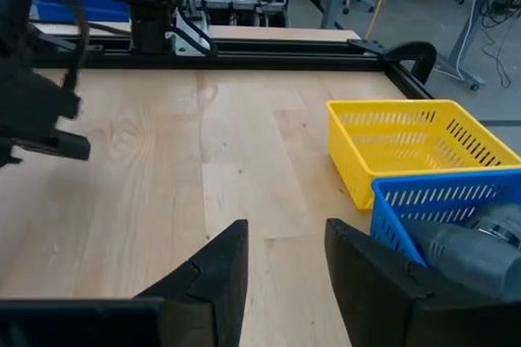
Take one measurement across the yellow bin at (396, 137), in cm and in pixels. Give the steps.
Actual size ~ 15.2 cm
Edge pixels: (333, 159), (476, 121)
Apparent size = sqrt((476 - 333)**2 + (159 - 121)**2) = 148 px
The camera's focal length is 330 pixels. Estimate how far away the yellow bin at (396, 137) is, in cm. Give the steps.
Depth = focal length * actual size / apparent size = 330 * 15.2 / 148 = 33.9 cm
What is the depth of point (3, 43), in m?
0.207
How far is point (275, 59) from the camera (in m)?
0.492
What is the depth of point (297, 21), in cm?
303.6
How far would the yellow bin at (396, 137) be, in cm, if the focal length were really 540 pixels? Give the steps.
Depth = focal length * actual size / apparent size = 540 * 15.2 / 148 = 55.5 cm
